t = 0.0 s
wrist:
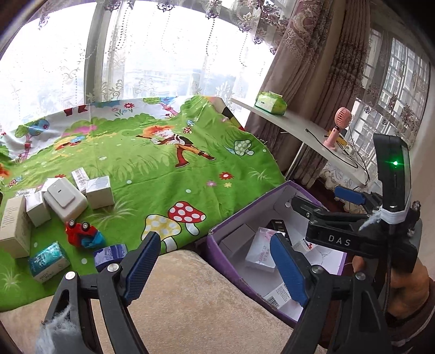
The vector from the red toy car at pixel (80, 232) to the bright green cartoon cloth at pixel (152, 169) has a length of 21.1 centimeters.
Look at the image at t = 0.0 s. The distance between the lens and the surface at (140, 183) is 30.6 centimeters.
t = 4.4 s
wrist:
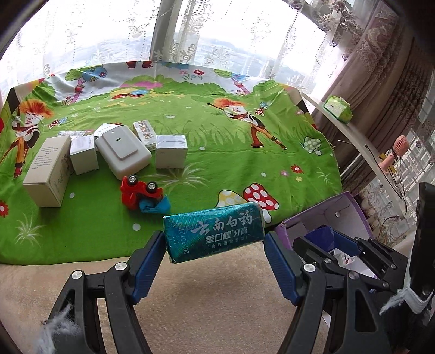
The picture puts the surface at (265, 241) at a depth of 11.1 centimeters.
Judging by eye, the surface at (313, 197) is 29.4 centimeters from the camera.
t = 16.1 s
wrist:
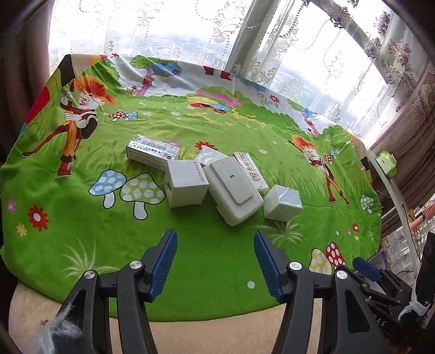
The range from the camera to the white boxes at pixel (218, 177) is 20.5 centimeters.
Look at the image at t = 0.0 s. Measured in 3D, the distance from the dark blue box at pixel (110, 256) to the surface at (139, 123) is 49.7 centimeters.
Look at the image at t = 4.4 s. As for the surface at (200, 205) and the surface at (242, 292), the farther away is the surface at (200, 205).
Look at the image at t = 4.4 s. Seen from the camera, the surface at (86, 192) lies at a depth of 18.2 centimeters.
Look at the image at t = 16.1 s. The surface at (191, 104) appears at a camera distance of 38.4 centimeters.
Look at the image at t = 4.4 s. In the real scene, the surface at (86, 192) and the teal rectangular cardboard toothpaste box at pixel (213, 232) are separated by 19.4 centimeters, point to point.
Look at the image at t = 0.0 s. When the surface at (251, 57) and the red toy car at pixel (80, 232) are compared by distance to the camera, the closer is the red toy car at pixel (80, 232).
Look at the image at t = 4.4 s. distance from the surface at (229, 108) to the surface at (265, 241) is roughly 42.9 centimeters
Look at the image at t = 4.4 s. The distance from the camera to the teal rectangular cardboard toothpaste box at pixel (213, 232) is 10.3 centimeters.
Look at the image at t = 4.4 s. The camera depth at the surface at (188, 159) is 27.1 centimeters.
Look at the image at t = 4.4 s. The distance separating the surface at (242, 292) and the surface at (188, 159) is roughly 21.4 centimeters.
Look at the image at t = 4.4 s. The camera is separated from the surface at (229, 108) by 44.6 centimeters.
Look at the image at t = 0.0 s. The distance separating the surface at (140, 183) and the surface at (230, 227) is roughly 19.9 centimeters.
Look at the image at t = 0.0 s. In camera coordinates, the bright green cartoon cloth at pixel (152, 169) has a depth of 34.8 centimeters.
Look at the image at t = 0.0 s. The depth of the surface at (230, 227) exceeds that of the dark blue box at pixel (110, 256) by 15.9 centimeters.
